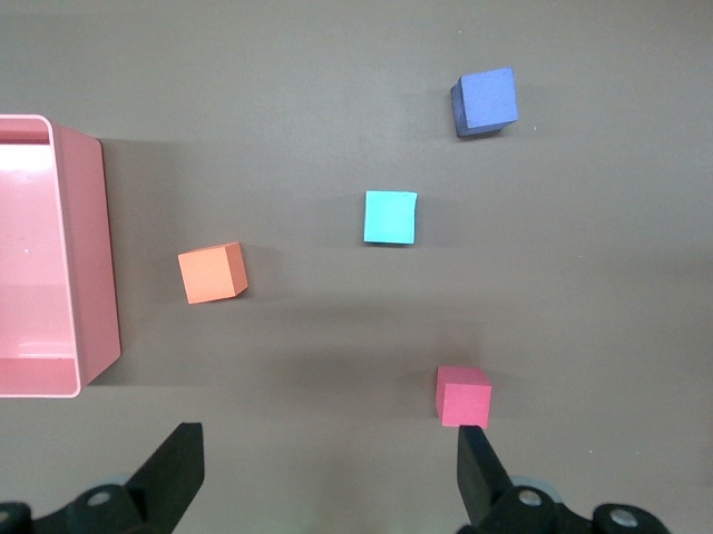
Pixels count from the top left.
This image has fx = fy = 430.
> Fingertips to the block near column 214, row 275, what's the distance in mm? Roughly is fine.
392 mm
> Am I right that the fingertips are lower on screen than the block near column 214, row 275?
yes
